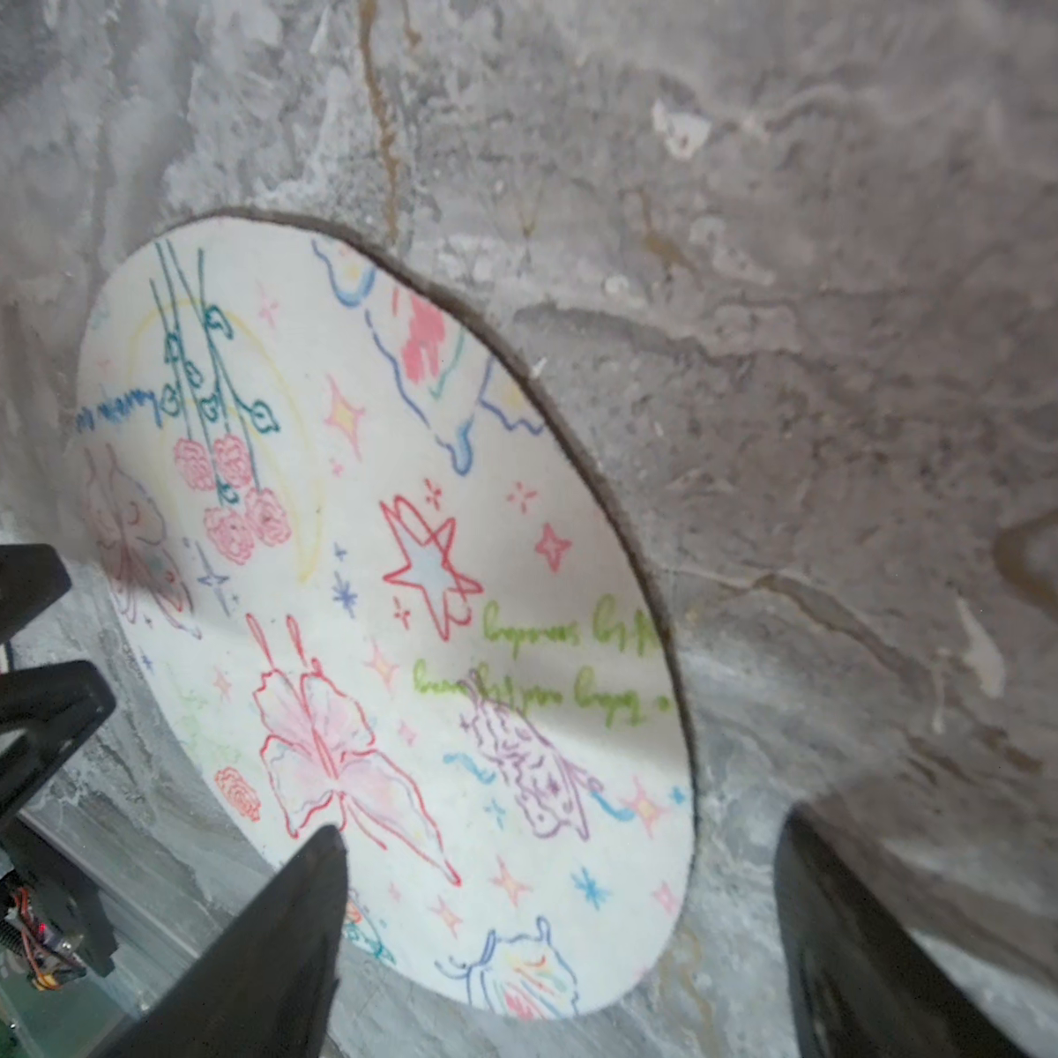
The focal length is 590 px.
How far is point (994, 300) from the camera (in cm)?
6.1
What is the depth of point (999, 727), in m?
0.075
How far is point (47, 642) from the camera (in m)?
0.219
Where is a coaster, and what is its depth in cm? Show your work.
Location: (385, 614)
Edge pixels: (158, 241), (617, 998)
Span in the image = sqrt((617 - 158)^2 + (998 - 241)^2) = 885 px
Real span ≈ 17.6 cm
Distance = focal length * real span / span in the image = 590 * 17.6 / 885 = 11.7 cm
